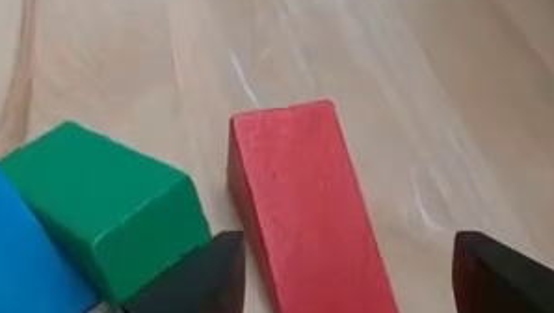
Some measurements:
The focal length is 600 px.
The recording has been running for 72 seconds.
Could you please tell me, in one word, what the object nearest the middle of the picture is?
Block
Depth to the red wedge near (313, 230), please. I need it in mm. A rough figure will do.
Around 153 millimetres.
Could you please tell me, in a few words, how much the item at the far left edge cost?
Sorry, I can't tell its price.
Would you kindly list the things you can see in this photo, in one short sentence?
I can see a red block, a green block, part of a blue block, and dark gripper fingers over a light brown surface.
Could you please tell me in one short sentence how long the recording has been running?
The recording has been running for 72 seconds.
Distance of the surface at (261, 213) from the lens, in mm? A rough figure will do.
It's about 152 millimetres away.
